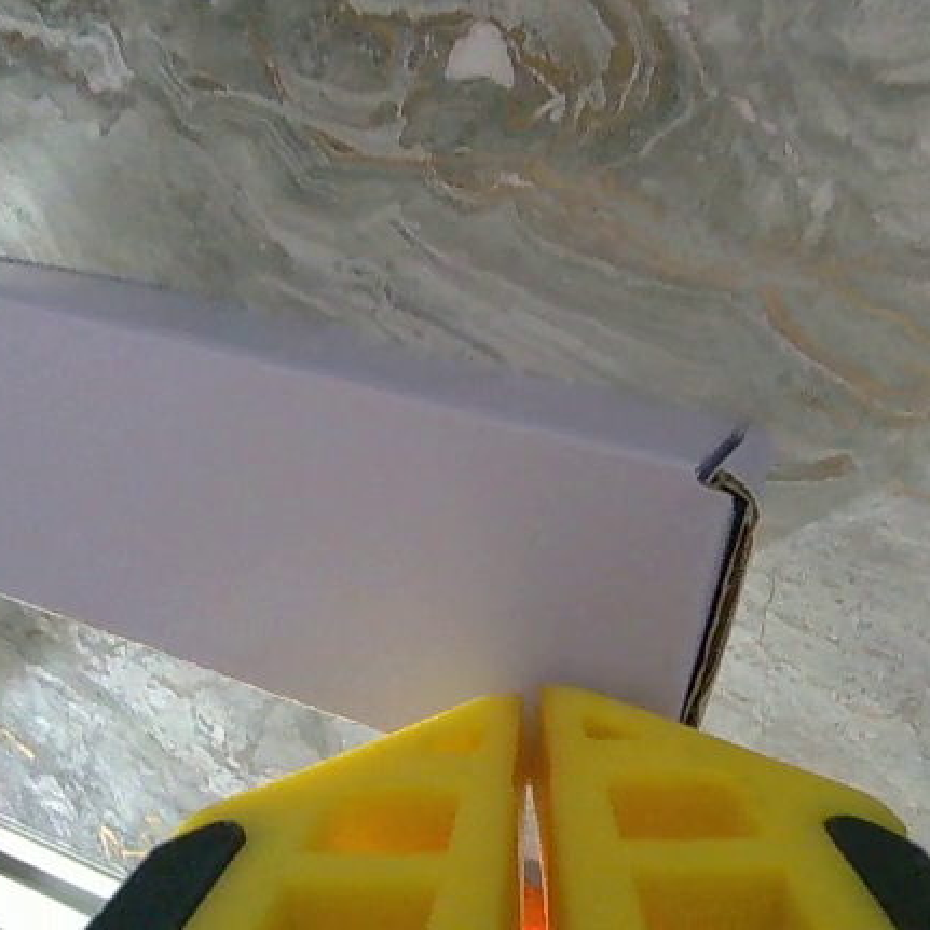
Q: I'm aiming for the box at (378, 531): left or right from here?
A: left
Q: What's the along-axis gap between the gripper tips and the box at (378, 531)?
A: 1.6 centimeters
